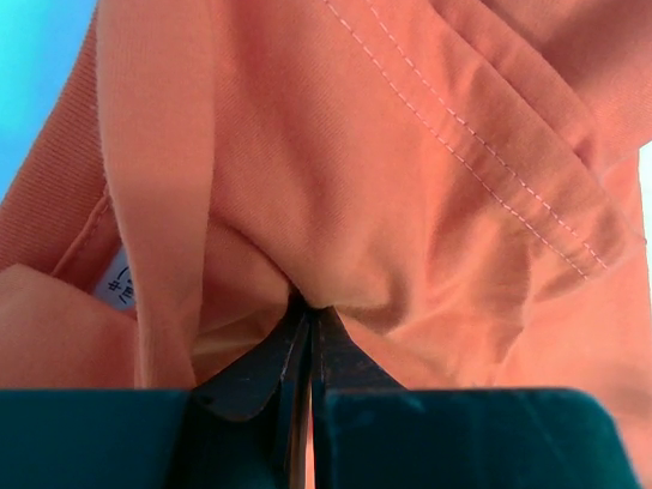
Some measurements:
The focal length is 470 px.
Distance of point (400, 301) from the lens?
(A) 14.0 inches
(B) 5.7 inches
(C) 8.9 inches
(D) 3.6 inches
B
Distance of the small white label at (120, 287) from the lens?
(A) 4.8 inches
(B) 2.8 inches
A
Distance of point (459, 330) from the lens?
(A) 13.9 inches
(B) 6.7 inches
B
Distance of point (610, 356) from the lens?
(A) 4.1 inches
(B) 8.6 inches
B
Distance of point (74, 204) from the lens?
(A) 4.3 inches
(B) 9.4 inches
A
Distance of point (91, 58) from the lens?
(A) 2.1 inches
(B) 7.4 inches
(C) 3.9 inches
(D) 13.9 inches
C
